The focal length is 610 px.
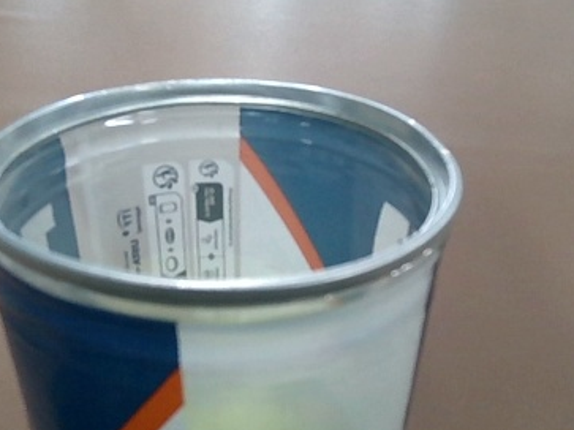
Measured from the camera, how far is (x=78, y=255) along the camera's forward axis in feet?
0.427

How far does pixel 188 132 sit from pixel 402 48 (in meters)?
0.636

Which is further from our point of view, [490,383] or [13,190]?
[490,383]

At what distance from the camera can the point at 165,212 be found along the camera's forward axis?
14.4cm

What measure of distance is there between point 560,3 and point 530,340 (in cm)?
71.8

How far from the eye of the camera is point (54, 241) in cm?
12.3

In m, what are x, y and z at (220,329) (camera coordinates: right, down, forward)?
(-0.009, 0.016, 0.083)

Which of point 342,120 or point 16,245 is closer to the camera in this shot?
point 16,245

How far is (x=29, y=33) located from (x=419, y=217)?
0.699m

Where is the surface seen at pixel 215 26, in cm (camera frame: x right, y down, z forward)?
(-8.7, -22.8, 75.7)

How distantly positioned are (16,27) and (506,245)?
600 mm

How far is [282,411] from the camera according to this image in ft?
0.296

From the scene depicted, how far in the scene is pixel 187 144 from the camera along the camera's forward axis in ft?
0.461

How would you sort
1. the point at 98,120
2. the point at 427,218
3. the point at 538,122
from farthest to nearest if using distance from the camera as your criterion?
the point at 538,122 → the point at 98,120 → the point at 427,218

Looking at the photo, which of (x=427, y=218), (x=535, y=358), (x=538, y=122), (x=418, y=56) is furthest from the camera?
(x=418, y=56)

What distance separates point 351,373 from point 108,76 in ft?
1.913

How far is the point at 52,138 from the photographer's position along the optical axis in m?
0.123

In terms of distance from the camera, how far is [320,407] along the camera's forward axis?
0.093m

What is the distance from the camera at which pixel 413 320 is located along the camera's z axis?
10.0cm

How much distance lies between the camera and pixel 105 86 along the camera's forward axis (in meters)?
0.603

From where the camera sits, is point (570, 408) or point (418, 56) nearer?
point (570, 408)

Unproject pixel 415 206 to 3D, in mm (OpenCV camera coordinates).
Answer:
(25, -2, 119)

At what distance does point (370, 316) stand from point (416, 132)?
0.046 m
